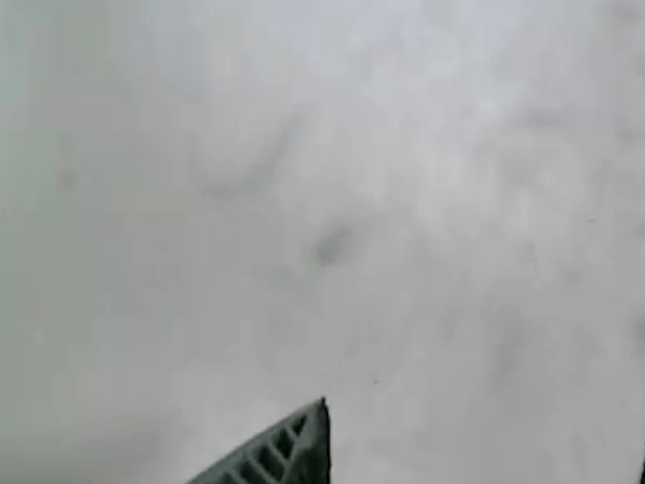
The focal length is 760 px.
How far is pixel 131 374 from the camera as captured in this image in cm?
14.9

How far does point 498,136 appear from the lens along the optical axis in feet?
0.48

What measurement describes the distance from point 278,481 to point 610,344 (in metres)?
0.07

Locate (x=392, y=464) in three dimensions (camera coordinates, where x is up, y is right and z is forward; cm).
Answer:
(-4.3, 1.3, 14.4)

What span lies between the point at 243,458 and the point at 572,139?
87mm

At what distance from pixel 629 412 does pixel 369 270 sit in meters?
0.06

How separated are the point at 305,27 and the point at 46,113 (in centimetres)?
5.3

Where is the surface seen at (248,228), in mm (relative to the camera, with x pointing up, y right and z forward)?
(3, -14, 149)

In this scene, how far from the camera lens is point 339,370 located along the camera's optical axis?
0.15 m

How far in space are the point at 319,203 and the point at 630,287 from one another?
0.06 m

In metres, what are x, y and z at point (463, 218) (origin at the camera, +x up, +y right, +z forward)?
(0.005, 0.027, 0.147)

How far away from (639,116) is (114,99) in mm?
102

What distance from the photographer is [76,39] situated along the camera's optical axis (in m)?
0.15

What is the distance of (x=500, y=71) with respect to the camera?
148 mm

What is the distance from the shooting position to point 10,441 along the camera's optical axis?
0.15 meters

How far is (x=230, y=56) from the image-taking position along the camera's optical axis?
152 mm

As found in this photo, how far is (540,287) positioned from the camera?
14.5 centimetres

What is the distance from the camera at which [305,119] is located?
15.0 centimetres
